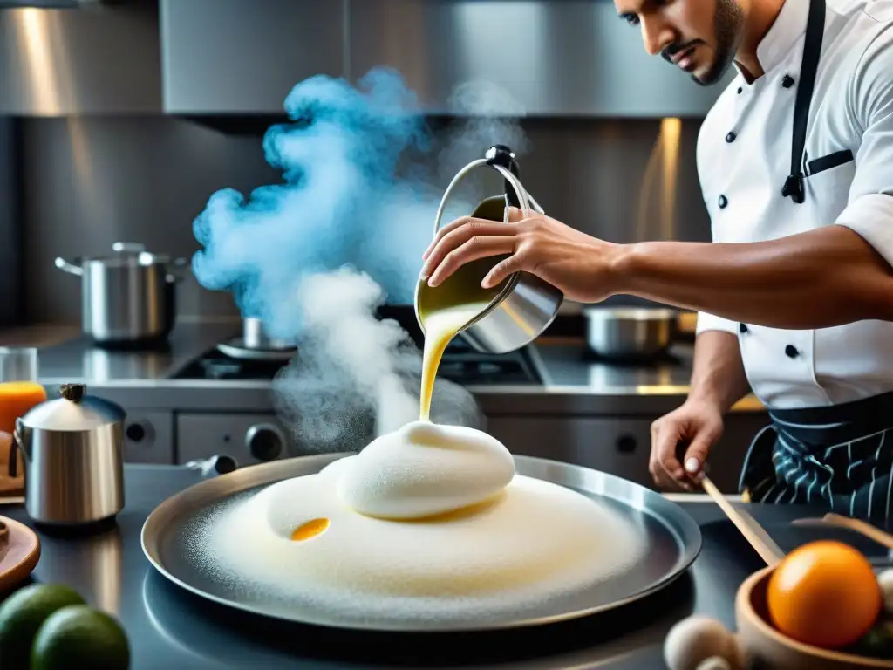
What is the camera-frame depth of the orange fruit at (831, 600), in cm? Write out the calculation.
Edge pixels: (766, 595), (881, 596)
Physical size parallel to the image plane ≈ 10.0 cm
Apparent size = √((881 − 766)² + (596 − 595)²) = 115 px
Focal length ≈ 930 px
Distance = focal length × physical size ÷ apparent size = 930 × 10.0 ÷ 115 = 80.9 cm
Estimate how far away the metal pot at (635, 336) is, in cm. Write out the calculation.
Edge pixels: (585, 331), (672, 331)
Physical size parallel to the image plane ≈ 27.6 cm
Apparent size = 672 − 585 = 87 px
Distance = focal length × physical size ÷ apparent size = 930 × 27.6 ÷ 87 = 295.0 cm
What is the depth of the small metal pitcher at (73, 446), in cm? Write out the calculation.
Edge pixels: (68, 383), (69, 526)
Physical size parallel to the image plane ≈ 19.7 cm
Apparent size = √((69 − 68)² + (526 − 383)²) = 143 px
Distance = focal length × physical size ÷ apparent size = 930 × 19.7 ÷ 143 = 128.1 cm
